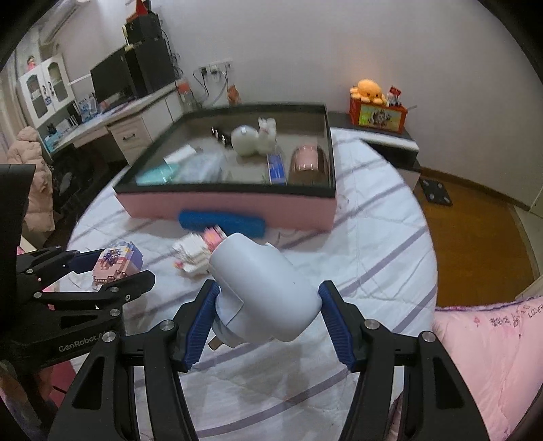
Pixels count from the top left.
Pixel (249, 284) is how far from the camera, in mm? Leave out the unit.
89
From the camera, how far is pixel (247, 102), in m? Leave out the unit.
1.203
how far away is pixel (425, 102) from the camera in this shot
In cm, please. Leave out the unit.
87.5
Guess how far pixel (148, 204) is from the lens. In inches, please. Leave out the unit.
9.1
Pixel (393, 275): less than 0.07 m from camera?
no
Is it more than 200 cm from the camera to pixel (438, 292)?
no
